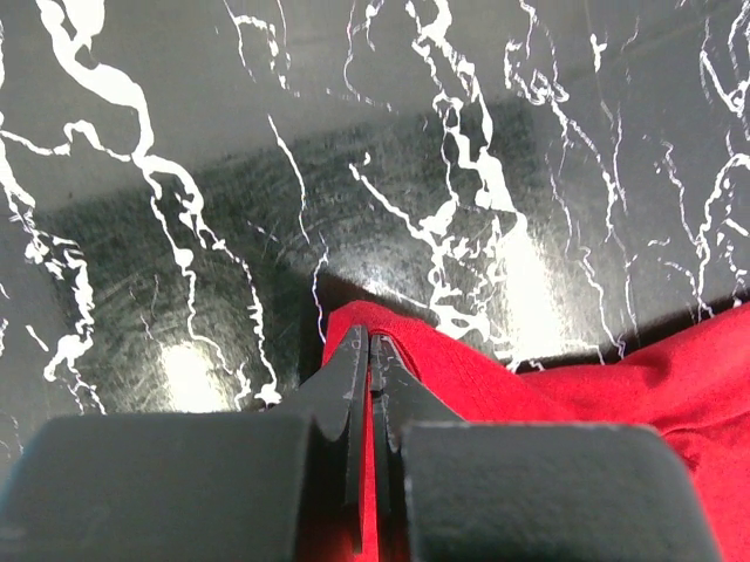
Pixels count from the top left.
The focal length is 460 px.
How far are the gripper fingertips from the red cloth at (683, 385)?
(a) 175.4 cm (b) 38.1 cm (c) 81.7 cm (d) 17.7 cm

d

